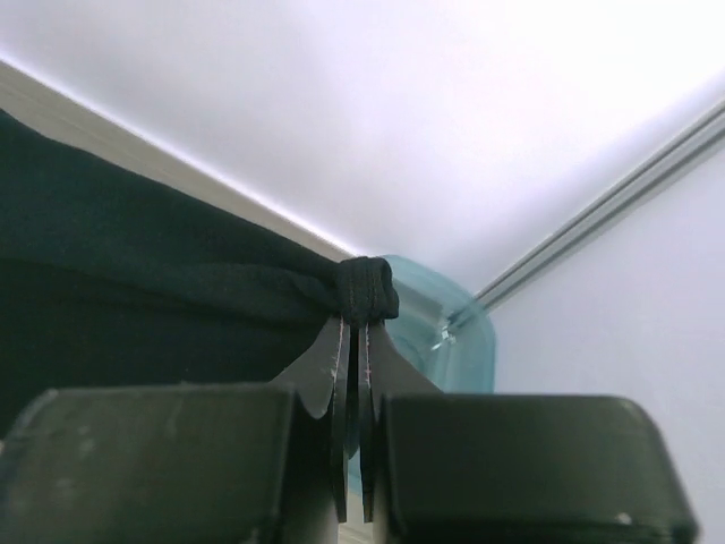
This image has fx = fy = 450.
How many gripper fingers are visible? Two fingers
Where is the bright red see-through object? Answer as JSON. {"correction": "the see-through object is teal, not red", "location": "behind the gripper tips"}
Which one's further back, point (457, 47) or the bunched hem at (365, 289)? point (457, 47)
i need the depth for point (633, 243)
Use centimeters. 54.3 cm
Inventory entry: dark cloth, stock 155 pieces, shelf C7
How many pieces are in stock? 155 pieces
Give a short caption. Gripper pinching dark cloth
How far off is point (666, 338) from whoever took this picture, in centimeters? 43.9 cm
